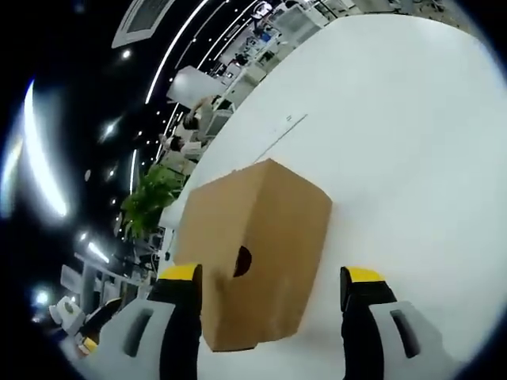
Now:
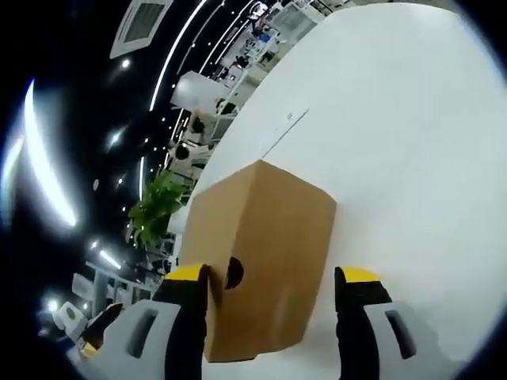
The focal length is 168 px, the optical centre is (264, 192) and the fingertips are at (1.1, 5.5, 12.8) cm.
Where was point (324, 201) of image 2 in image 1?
[322, 200]
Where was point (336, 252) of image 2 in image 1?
[331, 249]
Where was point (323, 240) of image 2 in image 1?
[319, 238]
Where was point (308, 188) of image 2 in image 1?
[310, 187]
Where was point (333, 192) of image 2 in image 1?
[329, 192]
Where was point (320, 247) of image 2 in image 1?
[316, 245]
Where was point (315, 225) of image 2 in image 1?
[313, 223]
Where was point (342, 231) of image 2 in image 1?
[336, 230]
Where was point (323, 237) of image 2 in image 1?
[319, 235]
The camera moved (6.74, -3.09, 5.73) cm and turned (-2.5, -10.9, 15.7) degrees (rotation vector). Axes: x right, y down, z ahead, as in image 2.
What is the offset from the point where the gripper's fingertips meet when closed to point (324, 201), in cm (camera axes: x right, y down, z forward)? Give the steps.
Same point in image 1: (322, 200)
Lens distortion: too large to triangulate
Depth ~ 14.3 cm
Right of the camera ~ 5.4 cm
Down from the camera ~ 0.8 cm
From the fingertips = (right, down, depth) - fingertips = (5.4, 0.8, 14.3) - (1.1, 5.5, 12.8) = (4.3, -4.7, 1.5) cm
Between the fingers? no
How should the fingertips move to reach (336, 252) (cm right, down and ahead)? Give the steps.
Same point in image 1: (331, 249)
Lens distortion: too large to triangulate
Depth ~ 13.5 cm
Right of the camera ~ 6.5 cm
Down from the camera ~ 5.4 cm
From the fingertips = (right, down, depth) - fingertips = (6.5, 5.4, 13.5) - (1.1, 5.5, 12.8) = (5.4, -0.1, 0.7) cm
Between the fingers? no
